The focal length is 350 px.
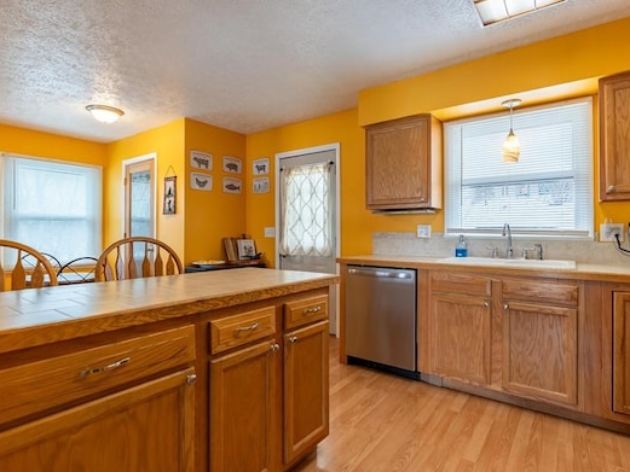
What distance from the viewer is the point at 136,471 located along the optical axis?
1055mm

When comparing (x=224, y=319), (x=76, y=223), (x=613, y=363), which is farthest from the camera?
(x=76, y=223)

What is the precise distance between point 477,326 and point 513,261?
55cm

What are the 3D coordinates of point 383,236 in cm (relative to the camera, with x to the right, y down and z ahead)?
(68, 0, 349)

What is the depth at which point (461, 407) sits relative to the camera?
2.32m

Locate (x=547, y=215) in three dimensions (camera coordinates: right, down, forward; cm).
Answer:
(177, -16, 268)

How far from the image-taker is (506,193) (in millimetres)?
2871

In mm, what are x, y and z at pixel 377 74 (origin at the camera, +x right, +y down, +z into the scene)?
(522, -1346, 2907)

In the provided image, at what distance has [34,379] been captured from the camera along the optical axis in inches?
33.6

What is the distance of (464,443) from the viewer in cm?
192

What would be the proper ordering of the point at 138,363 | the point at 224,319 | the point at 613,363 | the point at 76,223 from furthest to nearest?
1. the point at 76,223
2. the point at 613,363
3. the point at 224,319
4. the point at 138,363

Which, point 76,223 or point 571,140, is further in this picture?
point 76,223

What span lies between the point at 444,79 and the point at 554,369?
2195 mm

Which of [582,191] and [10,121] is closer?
[582,191]

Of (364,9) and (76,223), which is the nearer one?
(364,9)

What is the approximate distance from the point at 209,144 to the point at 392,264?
278cm

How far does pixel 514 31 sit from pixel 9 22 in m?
3.20

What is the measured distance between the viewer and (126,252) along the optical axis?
183 inches

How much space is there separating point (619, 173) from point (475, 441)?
1.83m

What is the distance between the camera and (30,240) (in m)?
4.55

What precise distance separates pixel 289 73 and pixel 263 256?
2.38 meters

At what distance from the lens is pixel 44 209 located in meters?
4.66

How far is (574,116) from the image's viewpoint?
256cm
